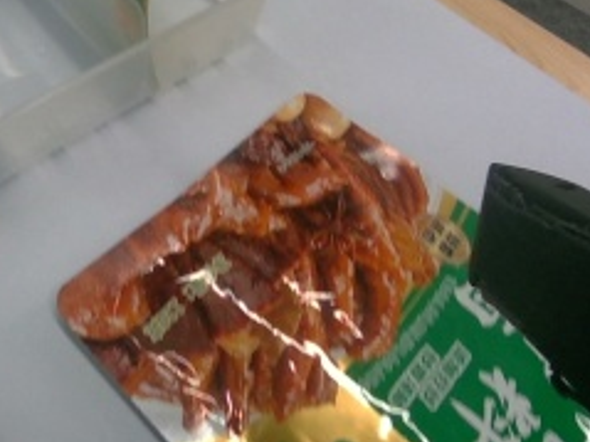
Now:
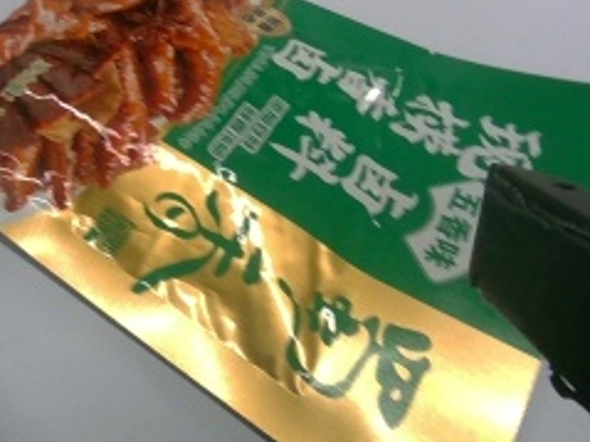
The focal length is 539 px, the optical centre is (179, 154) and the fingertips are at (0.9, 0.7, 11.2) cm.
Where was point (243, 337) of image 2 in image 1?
out of view
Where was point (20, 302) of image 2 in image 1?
out of view
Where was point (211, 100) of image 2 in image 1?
[390, 335]
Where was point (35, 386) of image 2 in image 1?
out of view
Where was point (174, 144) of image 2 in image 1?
[353, 383]
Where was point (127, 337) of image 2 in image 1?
out of view
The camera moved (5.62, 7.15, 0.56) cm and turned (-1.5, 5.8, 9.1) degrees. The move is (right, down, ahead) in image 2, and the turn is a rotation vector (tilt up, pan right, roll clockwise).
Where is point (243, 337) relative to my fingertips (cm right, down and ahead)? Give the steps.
Same point in image 1: out of view, so can't triangulate
Depth by eye: about 16.2 cm
Right of the camera = (x - centre x) * depth / focal length = (243 - 179) * 16.2 / 539 = 1.9 cm
Down from the camera = (y - centre y) * depth / focal length = (337 - 154) * 16.2 / 539 = 5.5 cm
From the fingertips = (right, down, depth) - fingertips = (1.9, 5.5, 16.2) - (0.9, 0.7, 11.2) = (1.0, 4.8, 5.0) cm
Would closing now pinch that exact spot? no
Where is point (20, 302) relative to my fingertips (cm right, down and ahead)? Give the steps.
Same point in image 1: out of view, so can't triangulate
Depth by eye: about 17.5 cm
Right of the camera = (x - centre x) * depth / focal length = (20 - 179) * 17.5 / 539 = -5.2 cm
Down from the camera = (y - centre y) * depth / focal length = (302 - 154) * 17.5 / 539 = 4.8 cm
From the fingertips = (right, down, depth) - fingertips = (-5.2, 4.8, 17.5) - (0.9, 0.7, 11.2) = (-6.1, 4.1, 6.3) cm
Would closing now pinch that exact spot? no
